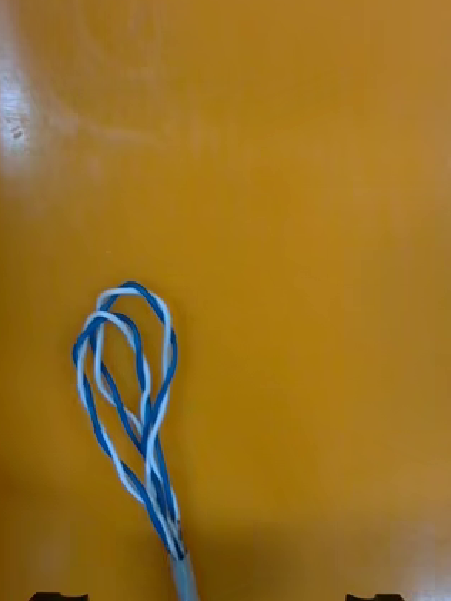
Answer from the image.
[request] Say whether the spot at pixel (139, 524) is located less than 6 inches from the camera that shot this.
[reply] yes
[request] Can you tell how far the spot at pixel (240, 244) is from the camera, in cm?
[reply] 10.8 centimeters
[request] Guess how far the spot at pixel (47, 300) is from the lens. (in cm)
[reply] 11.0 centimeters
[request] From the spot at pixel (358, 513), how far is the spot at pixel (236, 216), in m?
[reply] 0.068 meters
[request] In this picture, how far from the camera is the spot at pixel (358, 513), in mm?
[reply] 119 millimeters
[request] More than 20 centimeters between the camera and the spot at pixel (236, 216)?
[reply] no
